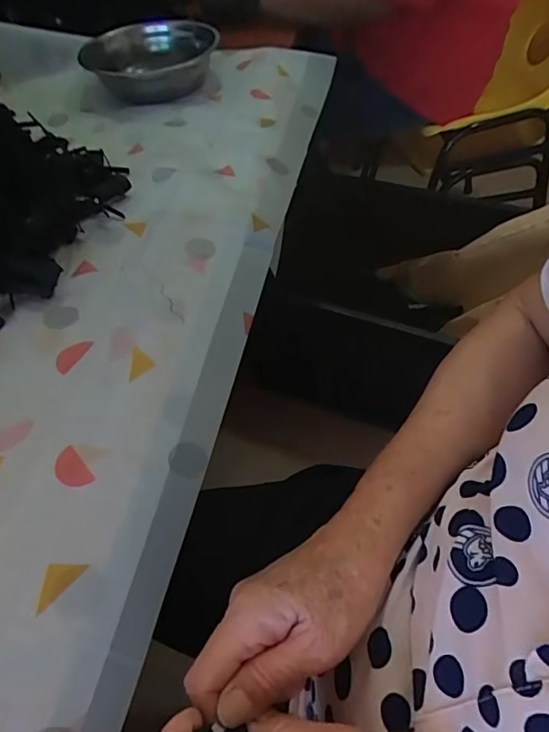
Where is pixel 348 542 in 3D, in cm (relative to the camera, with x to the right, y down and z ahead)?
(4.0, 9.6, 26.9)

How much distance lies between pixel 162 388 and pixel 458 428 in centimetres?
22.8

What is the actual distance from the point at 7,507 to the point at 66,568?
0.228ft

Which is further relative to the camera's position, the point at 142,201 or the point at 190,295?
the point at 142,201

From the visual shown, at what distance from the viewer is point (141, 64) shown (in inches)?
29.99

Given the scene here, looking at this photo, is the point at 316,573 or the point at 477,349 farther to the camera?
the point at 477,349

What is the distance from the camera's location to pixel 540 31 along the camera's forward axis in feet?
3.435

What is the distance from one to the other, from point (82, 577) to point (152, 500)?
64mm

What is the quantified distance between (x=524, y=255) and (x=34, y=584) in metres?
0.993

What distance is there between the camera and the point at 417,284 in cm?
105.9

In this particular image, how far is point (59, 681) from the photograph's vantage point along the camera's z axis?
27.7cm

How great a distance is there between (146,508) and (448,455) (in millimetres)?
204

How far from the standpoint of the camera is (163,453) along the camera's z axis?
1.219 ft

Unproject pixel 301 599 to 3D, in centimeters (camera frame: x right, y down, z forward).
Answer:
(1.3, 11.6, 24.7)

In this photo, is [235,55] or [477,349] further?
[235,55]

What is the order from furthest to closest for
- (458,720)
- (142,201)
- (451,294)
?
(451,294)
(142,201)
(458,720)

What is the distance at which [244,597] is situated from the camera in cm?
25.7

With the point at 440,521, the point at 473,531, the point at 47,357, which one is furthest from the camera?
the point at 47,357

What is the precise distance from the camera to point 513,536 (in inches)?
8.96

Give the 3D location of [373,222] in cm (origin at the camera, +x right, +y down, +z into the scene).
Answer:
(22.4, -32.5, 112.6)

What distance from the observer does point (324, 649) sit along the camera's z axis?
0.787 ft

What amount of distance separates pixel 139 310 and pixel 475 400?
29.6cm

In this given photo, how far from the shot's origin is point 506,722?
190 millimetres
